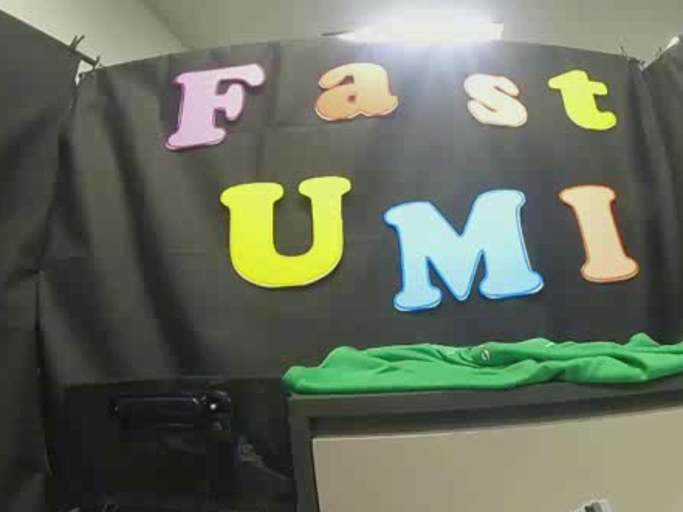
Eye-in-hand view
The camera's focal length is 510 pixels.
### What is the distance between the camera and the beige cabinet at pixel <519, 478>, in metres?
About 0.309 m

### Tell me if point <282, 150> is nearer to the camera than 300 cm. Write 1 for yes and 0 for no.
1

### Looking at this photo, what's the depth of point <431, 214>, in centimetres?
About 124.1 cm

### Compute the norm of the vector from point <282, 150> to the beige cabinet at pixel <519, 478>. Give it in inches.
About 47.1 in

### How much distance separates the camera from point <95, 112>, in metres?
About 1.346 m

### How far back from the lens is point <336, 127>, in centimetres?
About 137.1 cm

